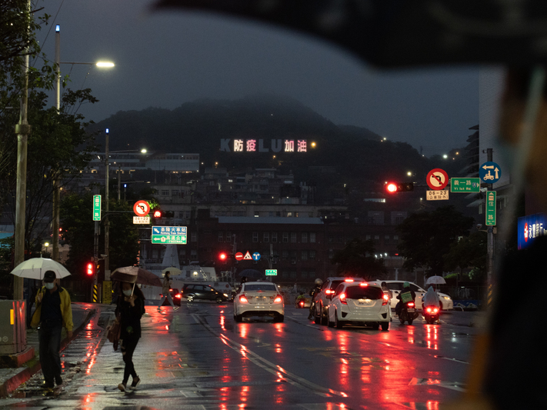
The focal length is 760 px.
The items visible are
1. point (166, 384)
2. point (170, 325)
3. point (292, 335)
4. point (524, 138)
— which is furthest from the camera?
point (170, 325)

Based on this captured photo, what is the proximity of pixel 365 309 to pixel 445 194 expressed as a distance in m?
5.94

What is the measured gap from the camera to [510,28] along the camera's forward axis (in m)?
1.18

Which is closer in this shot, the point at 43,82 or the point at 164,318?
the point at 43,82

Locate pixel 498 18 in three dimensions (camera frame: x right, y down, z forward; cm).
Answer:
(35, -29, 119)

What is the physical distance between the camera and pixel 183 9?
1.26 metres

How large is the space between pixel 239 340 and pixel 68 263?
60.1 meters

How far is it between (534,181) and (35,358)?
677 inches

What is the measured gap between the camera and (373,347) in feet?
65.0

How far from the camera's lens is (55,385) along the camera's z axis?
43.9 ft

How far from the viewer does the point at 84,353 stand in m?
19.7

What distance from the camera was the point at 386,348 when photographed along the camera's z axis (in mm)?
19598

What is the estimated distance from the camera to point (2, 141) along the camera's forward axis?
24319 mm

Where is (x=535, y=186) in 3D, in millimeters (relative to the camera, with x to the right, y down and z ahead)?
(443, -31, 1275)

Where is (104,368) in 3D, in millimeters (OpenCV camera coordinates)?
(-3625, 3510, 16270)

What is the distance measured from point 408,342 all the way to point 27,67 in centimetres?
1303

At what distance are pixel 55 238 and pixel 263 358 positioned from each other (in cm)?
1723

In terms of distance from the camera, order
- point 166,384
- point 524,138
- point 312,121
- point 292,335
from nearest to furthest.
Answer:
point 524,138, point 312,121, point 166,384, point 292,335

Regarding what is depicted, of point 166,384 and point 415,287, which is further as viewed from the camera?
point 415,287

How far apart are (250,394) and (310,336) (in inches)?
476

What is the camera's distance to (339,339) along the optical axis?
2259 centimetres

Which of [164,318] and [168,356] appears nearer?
[168,356]

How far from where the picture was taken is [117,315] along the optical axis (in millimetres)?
13598
